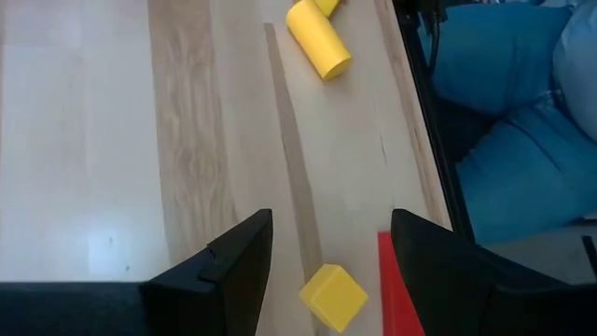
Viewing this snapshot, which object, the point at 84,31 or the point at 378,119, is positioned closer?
the point at 84,31

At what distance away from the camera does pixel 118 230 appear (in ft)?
0.619

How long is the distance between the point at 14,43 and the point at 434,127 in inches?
12.92

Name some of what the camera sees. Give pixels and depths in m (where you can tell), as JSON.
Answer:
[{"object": "red block", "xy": [400, 291]}, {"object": "yellow cylinder block", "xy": [317, 40], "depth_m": 0.238}, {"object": "small yellow block", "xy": [333, 298], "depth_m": 0.188}]

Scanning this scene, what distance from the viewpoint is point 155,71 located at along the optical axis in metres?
0.219

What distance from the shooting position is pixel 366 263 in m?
0.233

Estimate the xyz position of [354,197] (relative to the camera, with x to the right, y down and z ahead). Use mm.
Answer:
(43, 21, 244)

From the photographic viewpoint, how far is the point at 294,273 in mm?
215

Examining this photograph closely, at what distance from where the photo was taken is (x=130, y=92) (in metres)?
0.210

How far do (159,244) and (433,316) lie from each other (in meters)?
0.172

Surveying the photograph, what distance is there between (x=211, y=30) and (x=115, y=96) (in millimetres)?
90

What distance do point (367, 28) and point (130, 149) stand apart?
23.4 centimetres

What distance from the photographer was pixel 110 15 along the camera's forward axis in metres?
0.219

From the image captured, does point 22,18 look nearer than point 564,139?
Yes

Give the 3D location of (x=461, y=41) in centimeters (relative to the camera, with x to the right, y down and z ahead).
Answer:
(33.3, -27.0, 62.5)

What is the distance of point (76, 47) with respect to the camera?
206 mm

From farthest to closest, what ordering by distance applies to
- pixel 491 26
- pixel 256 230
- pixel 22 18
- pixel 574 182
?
pixel 491 26 → pixel 574 182 → pixel 22 18 → pixel 256 230

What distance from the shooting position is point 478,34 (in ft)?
2.046
